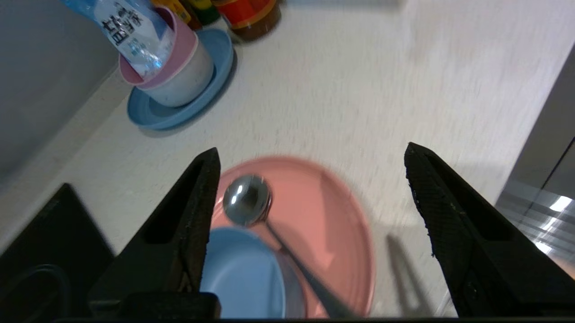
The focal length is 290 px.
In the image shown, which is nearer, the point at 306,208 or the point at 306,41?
the point at 306,208

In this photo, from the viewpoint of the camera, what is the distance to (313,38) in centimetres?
40.5

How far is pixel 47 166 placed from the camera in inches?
22.57

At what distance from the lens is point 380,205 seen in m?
0.247

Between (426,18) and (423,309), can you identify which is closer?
(423,309)

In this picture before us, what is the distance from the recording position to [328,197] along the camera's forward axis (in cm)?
25.8

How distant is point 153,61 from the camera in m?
0.411

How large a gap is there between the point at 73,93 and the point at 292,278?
572 mm

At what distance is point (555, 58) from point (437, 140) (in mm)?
114

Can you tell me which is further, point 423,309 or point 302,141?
point 302,141

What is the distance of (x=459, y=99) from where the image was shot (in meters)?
0.261

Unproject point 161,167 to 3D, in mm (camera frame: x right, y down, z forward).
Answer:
(-176, 3, 416)

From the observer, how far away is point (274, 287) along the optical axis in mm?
235

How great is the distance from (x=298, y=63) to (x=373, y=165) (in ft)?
0.647

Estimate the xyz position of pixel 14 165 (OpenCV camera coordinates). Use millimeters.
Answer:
(-512, 1, 554)

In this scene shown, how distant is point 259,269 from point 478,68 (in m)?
0.267

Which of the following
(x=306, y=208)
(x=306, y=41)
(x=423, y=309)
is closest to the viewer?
(x=423, y=309)

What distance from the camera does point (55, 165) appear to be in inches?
22.48

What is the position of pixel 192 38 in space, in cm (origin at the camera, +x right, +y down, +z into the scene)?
(-13.7, -18.7, 43.2)

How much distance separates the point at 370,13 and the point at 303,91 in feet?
0.453

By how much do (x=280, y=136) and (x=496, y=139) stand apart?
206mm

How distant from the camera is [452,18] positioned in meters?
0.312

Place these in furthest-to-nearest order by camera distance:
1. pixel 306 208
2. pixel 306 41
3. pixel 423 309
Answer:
1. pixel 306 41
2. pixel 306 208
3. pixel 423 309
